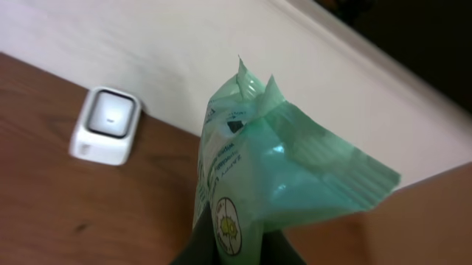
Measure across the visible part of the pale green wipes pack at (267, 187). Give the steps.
Actual span ≈ 4.7 cm
Endpoints: (219, 251), (317, 124)
Apparent span = √((317 - 219)² + (251 - 124)²) = 160 px
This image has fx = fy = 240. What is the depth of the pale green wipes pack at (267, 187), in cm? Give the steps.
Depth = focal length × actual span / apparent span = 240 × 4.7 / 160 = 7.0 cm
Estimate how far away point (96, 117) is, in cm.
42.1
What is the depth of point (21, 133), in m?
0.410
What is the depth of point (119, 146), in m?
0.427
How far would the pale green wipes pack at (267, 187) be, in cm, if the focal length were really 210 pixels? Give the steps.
Depth = focal length × actual span / apparent span = 210 × 4.7 / 160 = 6.2 cm
